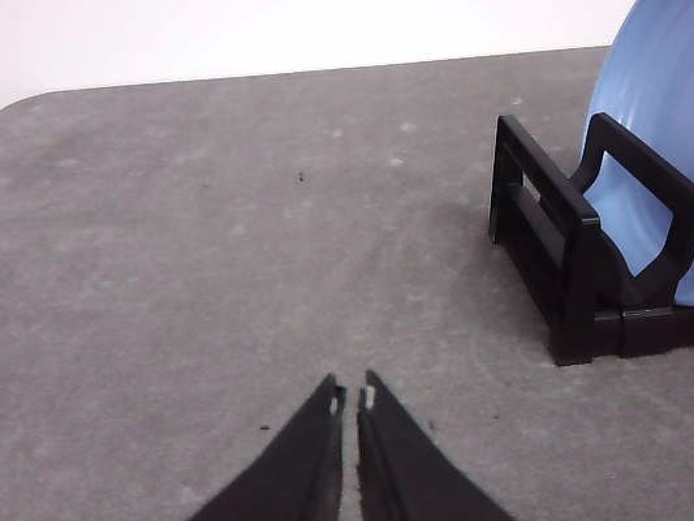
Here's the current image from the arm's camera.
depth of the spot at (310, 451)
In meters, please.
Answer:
0.090 m
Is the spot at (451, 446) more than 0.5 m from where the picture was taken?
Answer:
no
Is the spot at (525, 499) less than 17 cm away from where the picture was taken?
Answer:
no
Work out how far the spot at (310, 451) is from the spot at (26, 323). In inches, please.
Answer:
12.1 in
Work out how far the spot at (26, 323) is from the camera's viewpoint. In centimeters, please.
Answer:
34.1 cm
